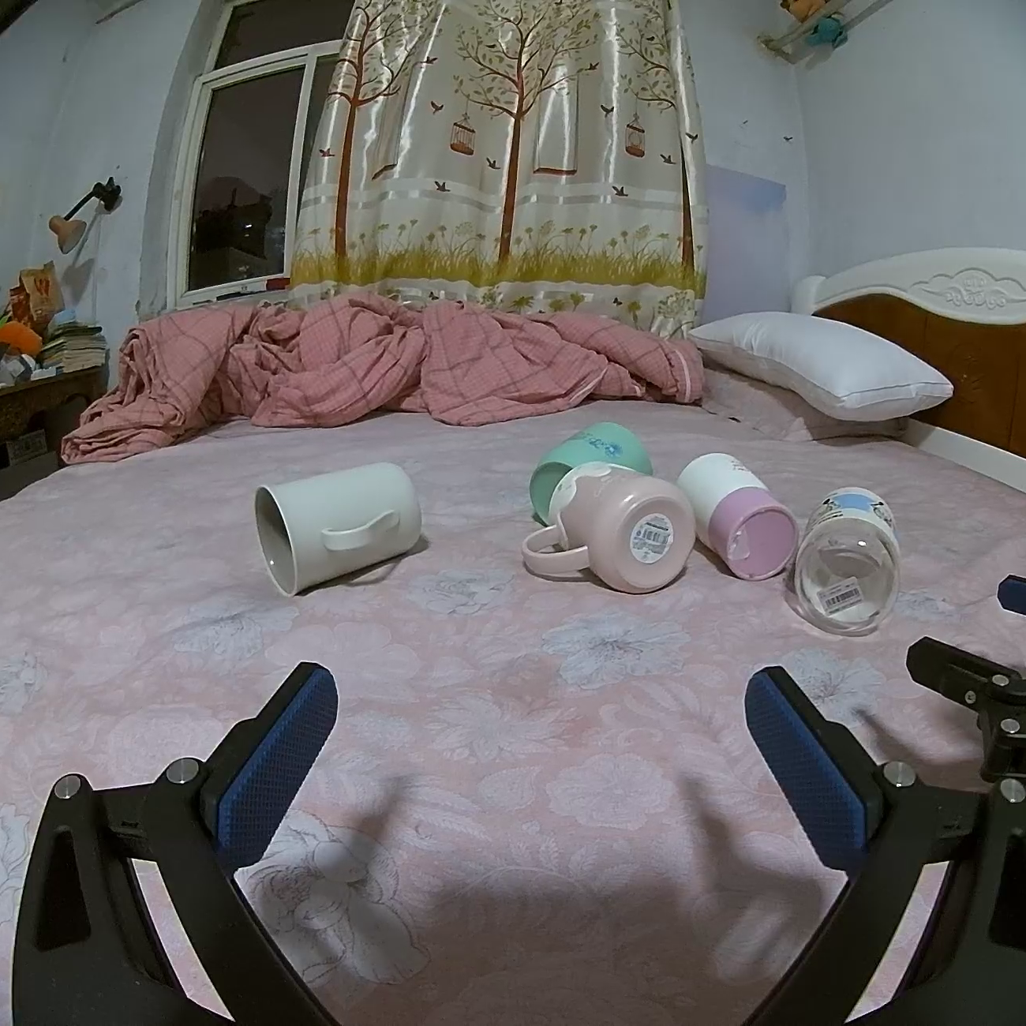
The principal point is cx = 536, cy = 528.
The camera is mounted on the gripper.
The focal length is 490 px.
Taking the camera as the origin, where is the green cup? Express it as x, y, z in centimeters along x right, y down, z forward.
[5.8, -7.4, 42.6]
